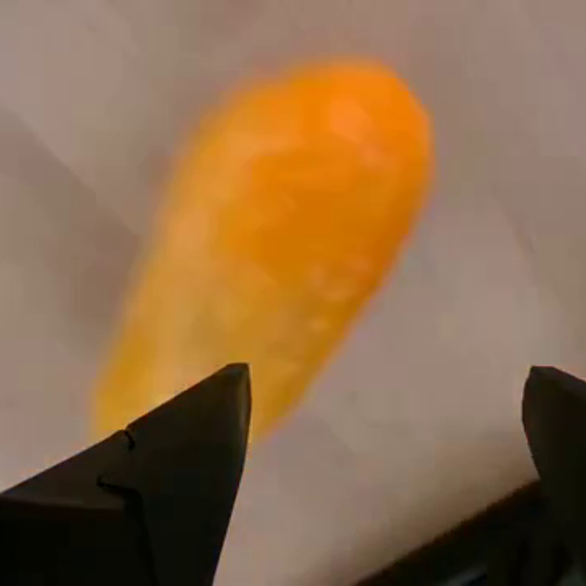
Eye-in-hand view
Prompt: What move do the gripper fingers need, in their own frame, to reach the long yellow-orange fruit? Reply in plain English.
Response: You'd move 1.0 in to the left, 0.8 in up and 1.5 in forward.

